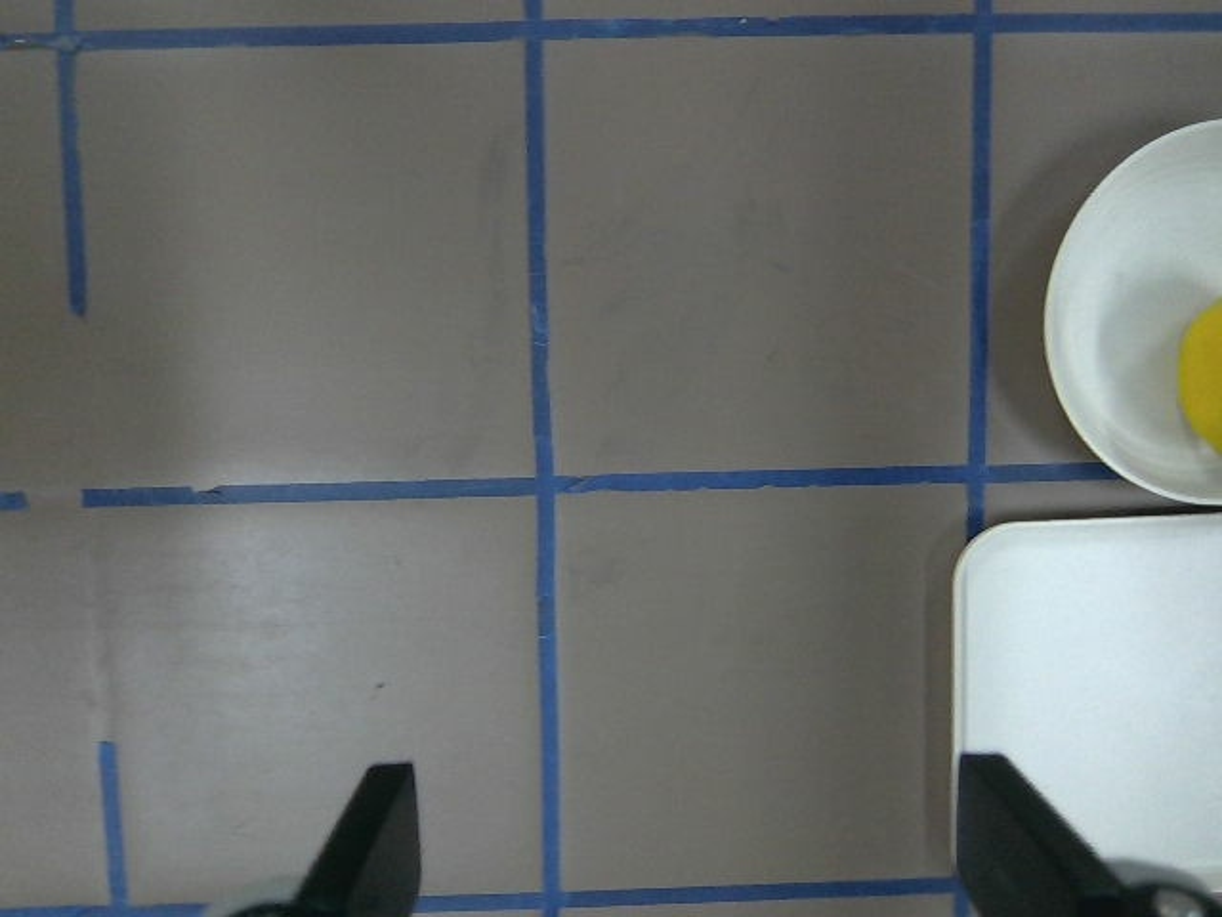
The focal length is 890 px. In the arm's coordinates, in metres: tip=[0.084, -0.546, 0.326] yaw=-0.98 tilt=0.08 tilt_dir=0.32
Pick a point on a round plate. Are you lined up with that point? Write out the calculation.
Round plate: pixel (1138, 258)
Going straight down, the gripper lands at: (626, 545)
Offset right in the image ≈ 0.280 m
Offset up in the image ≈ 0.150 m
Image right, in the arm's axes = (cos(yaw), sin(yaw)) = (cos(-0.98), sin(-0.98)) = (0.557, -0.830)
Image up, in the arm's axes = (-sin(yaw), cos(yaw)) = (0.830, 0.557)
Move = offset right × image right + offset up × image up = 0.280 × (0.557, -0.830) + 0.150 × (0.830, 0.557) = (0.280, -0.149) m
Goal = tip + move = (0.084, -0.546) + (0.280, -0.149) = (0.364, -0.695) m
Length of the move = √(0.280² + (-0.149)²) = 0.317 m
Lined up (within 0.02 m)? 0.317 ≥ 0.02, so no
